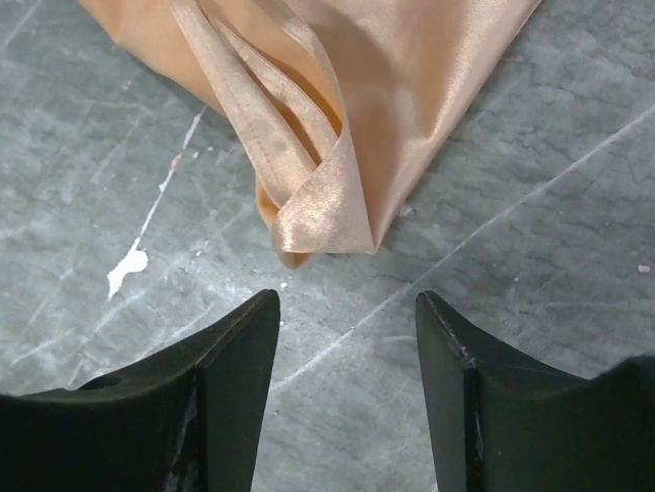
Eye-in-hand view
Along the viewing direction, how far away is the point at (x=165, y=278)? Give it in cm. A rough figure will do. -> 24
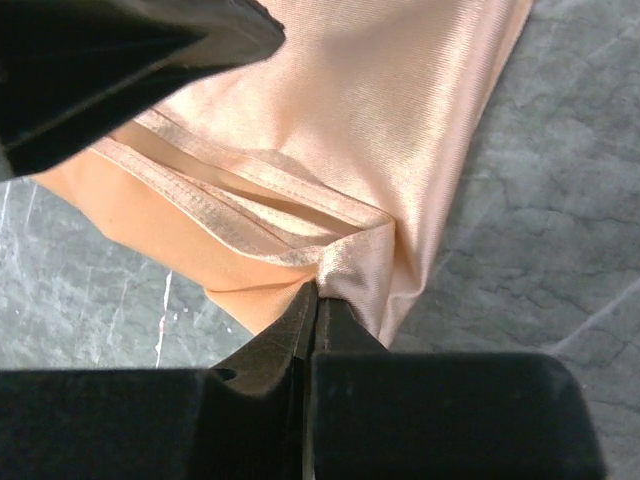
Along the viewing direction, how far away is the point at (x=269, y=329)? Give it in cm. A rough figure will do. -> 10
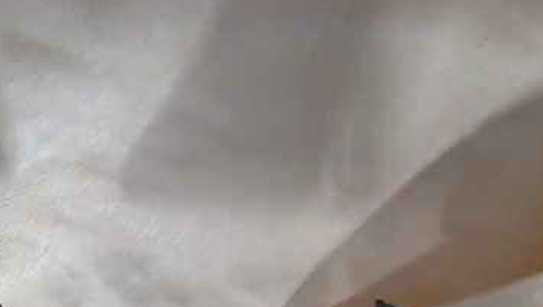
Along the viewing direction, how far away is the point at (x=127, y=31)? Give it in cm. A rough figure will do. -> 16
